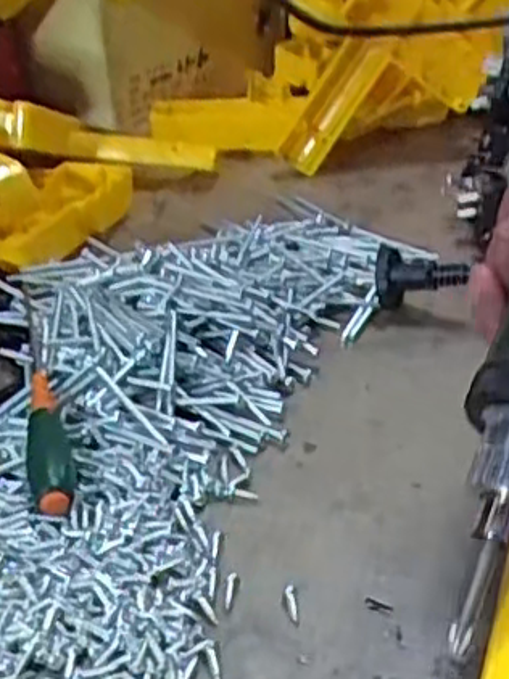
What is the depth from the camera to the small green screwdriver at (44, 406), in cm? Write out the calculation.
Opposite edges: (38, 311), (41, 513)
Actual size across the view ≈ 9.0 cm
Size in pixels = √((41 - 38)² + (513 - 311)²) = 202 px
Focal length ≈ 910 px
Distance from the camera = focal length · actual size / size in pixels = 910 · 9.0 / 202 = 40.5 cm
